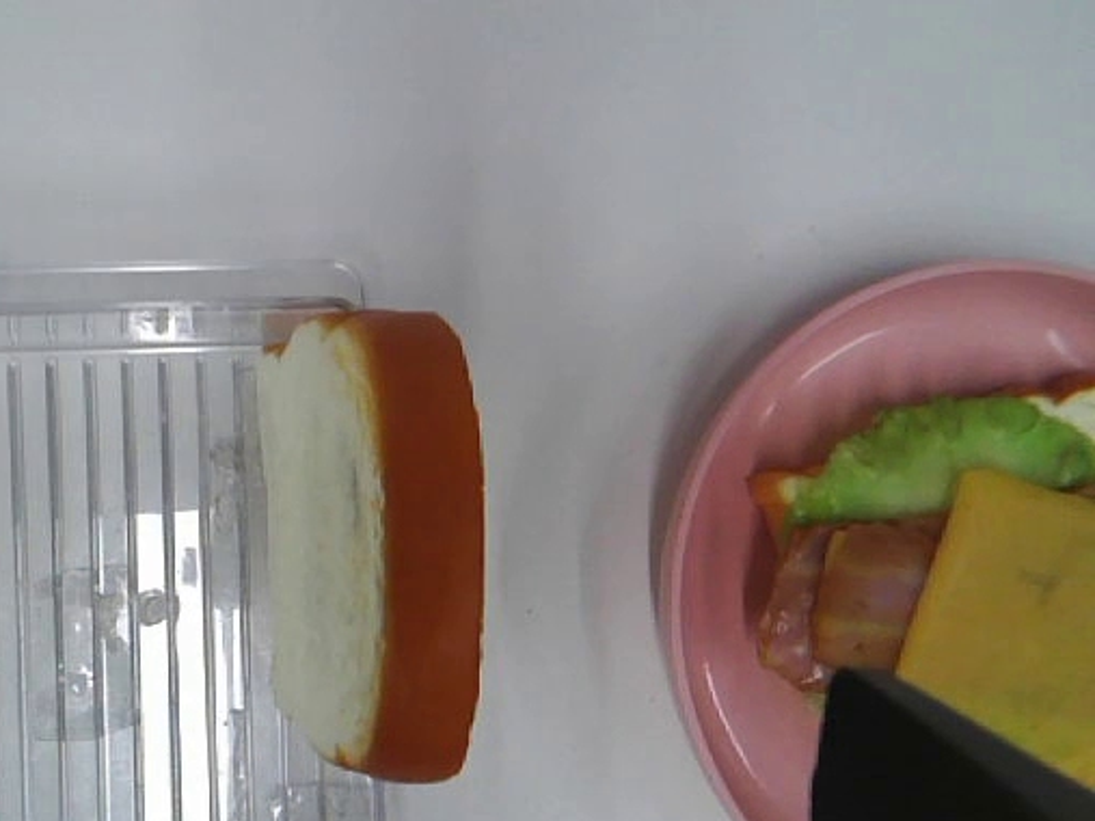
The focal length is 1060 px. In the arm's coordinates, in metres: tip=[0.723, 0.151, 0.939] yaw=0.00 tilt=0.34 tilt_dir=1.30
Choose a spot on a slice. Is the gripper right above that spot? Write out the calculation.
Slice: pixel (368, 411)
Where the gripper would land: (349, 617)
Error right in the image ≈ 0.003 m
Error up in the image ≈ 0.039 m
Image right, in the arm's axes = (cos(yaw), sin(yaw)) = (cos(0.00), sin(0.00)) = (1.000, 0.000)
Image up, in the arm's axes = (-sin(yaw), cos(yaw)) = (0.000, 1.000)
Move = error right × image right + error up × image up = 0.003 × (1.000, 0.000) + 0.039 × (0.000, 1.000) = (0.003, 0.039) m
Target = tip + move = (0.723, 0.151) + (0.003, 0.039) = (0.726, 0.190) m
Length of the move = √(0.003² + 0.039²) = 0.039 m
Lined up (within 0.02 m)? 0.039 ≥ 0.02, so no
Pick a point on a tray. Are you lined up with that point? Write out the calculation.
Tray: pixel (55, 437)
Where the gripper would land: (349, 617)
Error right in the image ≈ -0.081 m
Error up in the image ≈ 0.031 m
Image right, in the arm's axes = (cos(yaw), sin(yaw)) = (cos(0.00), sin(0.00)) = (1.000, 0.000)
Image up, in the arm's axes = (-sin(yaw), cos(yaw)) = (0.000, 1.000)
Move = error right × image right + error up × image up = -0.081 × (1.000, 0.000) + 0.031 × (0.000, 1.000) = (-0.081, 0.031) m
Target = tip + move = (0.723, 0.151) + (-0.081, 0.031) = (0.642, 0.182) m
Length of the move = √((-0.081)² + 0.031²) = 0.087 m
Lined up (within 0.02 m)? 0.087 ≥ 0.02, so no
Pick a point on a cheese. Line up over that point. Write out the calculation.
Cheese: pixel (1001, 636)
Where the gripper would land: (349, 617)
Error right in the image ≈ 0.193 m
Error up in the image ≈ -0.020 m
Image right, in the arm's axes = (cos(yaw), sin(yaw)) = (cos(0.00), sin(0.00)) = (1.000, 0.000)
Image up, in the arm's axes = (-sin(yaw), cos(yaw)) = (0.000, 1.000)
Move = error right × image right + error up × image up = 0.193 × (1.000, 0.000) + (-0.020) × (0.000, 1.000) = (0.193, -0.020) m
Target = tip + move = (0.723, 0.151) + (0.193, -0.020) = (0.916, 0.131) m
Length of the move = √(0.193² + (-0.020)²) = 0.194 m
Lined up already (within 0.02 m)? 0.194 ≥ 0.02, so no
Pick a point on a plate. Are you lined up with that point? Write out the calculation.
Plate: pixel (962, 325)
Where the gripper would land: (349, 617)
Error right in the image ≈ 0.197 m
Error up in the image ≈ 0.072 m
Image right, in the arm's axes = (cos(yaw), sin(yaw)) = (cos(0.00), sin(0.00)) = (1.000, 0.000)
Image up, in the arm's axes = (-sin(yaw), cos(yaw)) = (0.000, 1.000)
Move = error right × image right + error up × image up = 0.197 × (1.000, 0.000) + 0.072 × (0.000, 1.000) = (0.197, 0.072) m
Target = tip + move = (0.723, 0.151) + (0.197, 0.072) = (0.920, 0.223) m
Length of the move = √(0.197² + 0.072²) = 0.210 m
Lined up (within 0.02 m)? 0.210 ≥ 0.02, so no
